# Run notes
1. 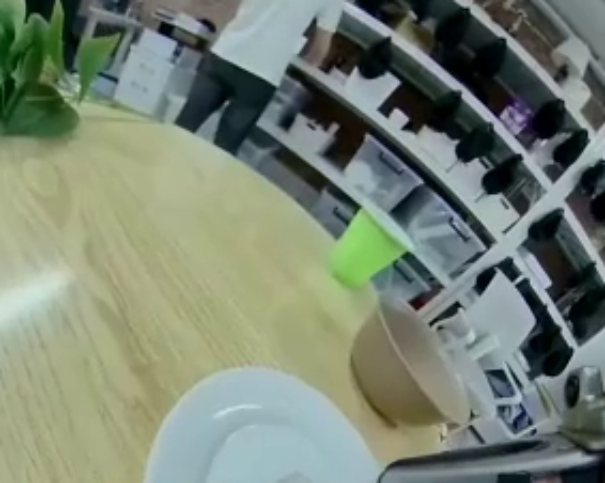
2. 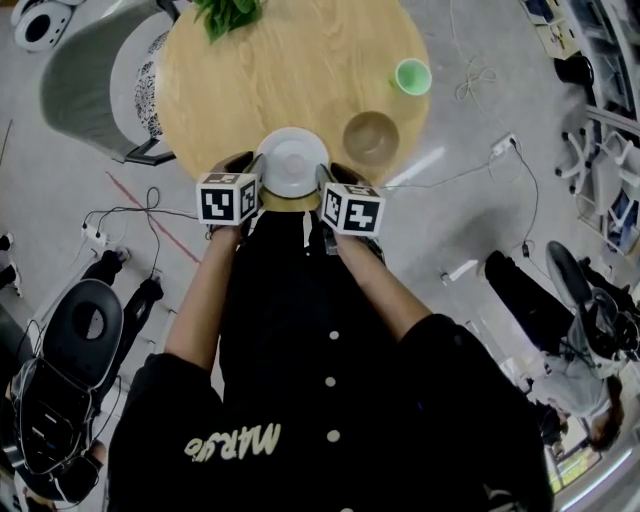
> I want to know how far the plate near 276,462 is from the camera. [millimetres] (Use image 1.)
128 mm
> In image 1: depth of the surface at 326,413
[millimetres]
154 mm
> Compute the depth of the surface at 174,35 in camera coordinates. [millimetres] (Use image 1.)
2246 mm
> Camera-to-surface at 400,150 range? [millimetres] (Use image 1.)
2288 mm
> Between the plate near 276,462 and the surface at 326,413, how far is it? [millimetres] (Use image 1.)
36 mm
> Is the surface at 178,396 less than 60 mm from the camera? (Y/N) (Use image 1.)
N
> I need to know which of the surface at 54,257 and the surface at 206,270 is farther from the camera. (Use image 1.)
the surface at 206,270
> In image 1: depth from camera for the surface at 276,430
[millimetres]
137 mm
